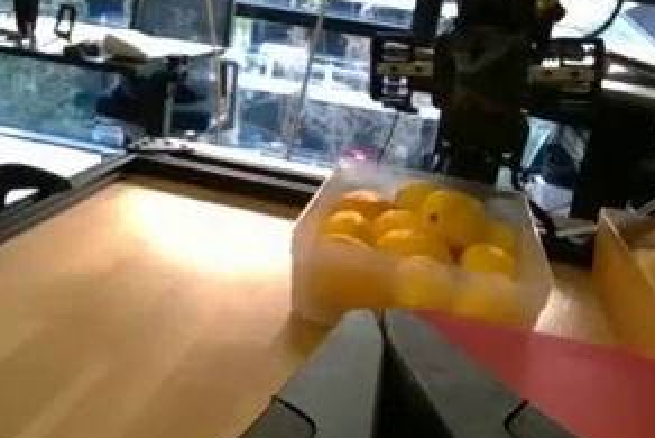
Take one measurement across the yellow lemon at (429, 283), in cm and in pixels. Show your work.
True span ~ 3.9 cm
Edge pixels: (395, 283), (451, 283)
Span in the image = 451 - 395 = 56 px
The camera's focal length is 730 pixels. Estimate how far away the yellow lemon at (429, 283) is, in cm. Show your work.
Depth = focal length * true span / span in the image = 730 * 3.9 / 56 = 50.8 cm
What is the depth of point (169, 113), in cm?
246.0
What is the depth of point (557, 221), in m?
0.862
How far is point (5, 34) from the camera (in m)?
2.187
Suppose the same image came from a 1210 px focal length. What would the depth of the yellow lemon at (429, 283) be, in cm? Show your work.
Depth = focal length * true span / span in the image = 1210 * 3.9 / 56 = 84.3 cm
